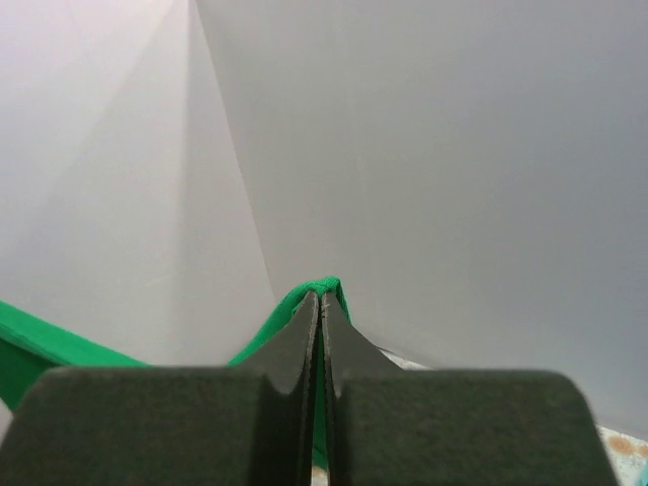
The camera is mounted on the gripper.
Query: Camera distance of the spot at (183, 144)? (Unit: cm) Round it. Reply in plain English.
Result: Measured from the camera, the spot at (183, 144) is 96 centimetres away.
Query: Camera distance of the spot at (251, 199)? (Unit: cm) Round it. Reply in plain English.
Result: Measured from the camera, the spot at (251, 199) is 115 centimetres away.
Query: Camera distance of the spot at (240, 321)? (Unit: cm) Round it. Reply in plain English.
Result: Measured from the camera, the spot at (240, 321) is 118 centimetres away.
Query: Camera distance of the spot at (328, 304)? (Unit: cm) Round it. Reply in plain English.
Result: Measured from the camera, the spot at (328, 304) is 13 centimetres away.
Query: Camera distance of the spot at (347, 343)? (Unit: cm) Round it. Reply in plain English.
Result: Measured from the camera, the spot at (347, 343) is 9 centimetres away.
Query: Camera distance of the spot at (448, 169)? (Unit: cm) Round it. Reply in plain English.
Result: Measured from the camera, the spot at (448, 169) is 77 centimetres away.
